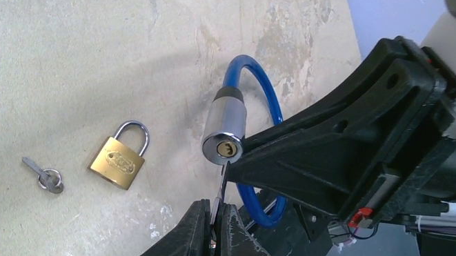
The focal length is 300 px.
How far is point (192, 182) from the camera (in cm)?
30.7
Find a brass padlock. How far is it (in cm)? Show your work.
Position in the image: (116, 163)
Edge pixels: (106, 140), (143, 162)
Size in the image = √((143 - 106)² + (162 - 140)²) = 43 px
Actual size ≈ 3.5 cm
Depth = focal length × actual size / size in the image = 300 × 3.5 / 43 = 24.4 cm
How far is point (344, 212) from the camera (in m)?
0.187
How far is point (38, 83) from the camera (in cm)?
21.7
